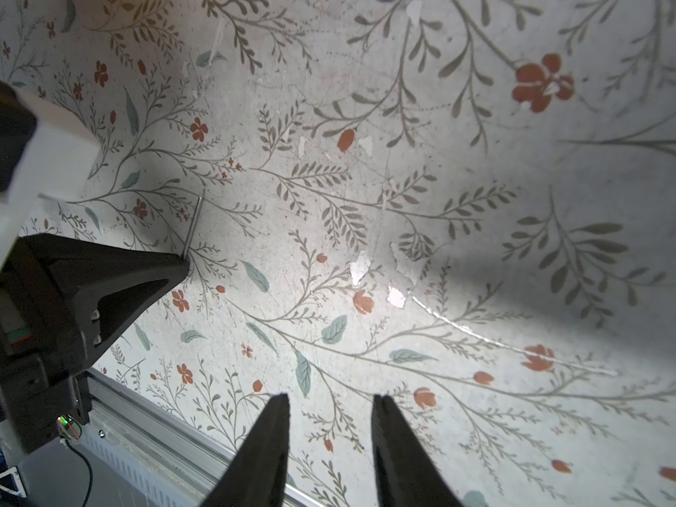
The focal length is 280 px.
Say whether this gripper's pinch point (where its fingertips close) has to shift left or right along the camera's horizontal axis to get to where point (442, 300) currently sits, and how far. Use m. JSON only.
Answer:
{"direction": "right", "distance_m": 0.052}

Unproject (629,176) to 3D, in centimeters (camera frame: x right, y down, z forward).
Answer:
(10.5, -2.6, 10.3)

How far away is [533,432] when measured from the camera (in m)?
0.14

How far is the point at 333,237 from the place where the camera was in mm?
157

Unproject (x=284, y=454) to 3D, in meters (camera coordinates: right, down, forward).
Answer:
(-0.017, 0.059, 0.090)

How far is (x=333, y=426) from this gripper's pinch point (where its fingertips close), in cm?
10.5

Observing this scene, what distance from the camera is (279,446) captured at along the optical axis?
0.08 m

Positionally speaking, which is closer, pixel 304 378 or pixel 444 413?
pixel 444 413

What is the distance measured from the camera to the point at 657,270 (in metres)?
0.11

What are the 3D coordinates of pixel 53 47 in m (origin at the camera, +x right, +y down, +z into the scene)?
(-0.233, -0.157, 0.225)

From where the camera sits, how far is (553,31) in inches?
4.05

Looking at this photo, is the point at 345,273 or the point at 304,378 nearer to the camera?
the point at 345,273

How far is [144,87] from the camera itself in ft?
0.63

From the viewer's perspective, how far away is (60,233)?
0.28m

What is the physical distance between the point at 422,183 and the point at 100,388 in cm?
40.1

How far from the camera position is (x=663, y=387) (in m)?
0.11

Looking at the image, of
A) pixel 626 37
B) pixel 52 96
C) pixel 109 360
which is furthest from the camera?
pixel 109 360

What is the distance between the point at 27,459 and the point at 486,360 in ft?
2.54

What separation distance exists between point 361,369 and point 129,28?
257 millimetres

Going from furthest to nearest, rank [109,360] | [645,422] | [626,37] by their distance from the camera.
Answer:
[109,360]
[645,422]
[626,37]

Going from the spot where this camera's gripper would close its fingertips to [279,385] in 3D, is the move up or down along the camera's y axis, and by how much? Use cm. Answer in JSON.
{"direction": "down", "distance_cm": 3.7}

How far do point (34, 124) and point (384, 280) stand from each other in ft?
0.50

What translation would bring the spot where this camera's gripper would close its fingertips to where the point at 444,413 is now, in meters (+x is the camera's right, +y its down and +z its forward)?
(0.057, 0.030, 0.056)

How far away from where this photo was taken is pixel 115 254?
0.17 metres

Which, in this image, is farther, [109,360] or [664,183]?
[109,360]

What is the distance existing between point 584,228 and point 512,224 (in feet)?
0.08

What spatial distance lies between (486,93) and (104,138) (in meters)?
0.27
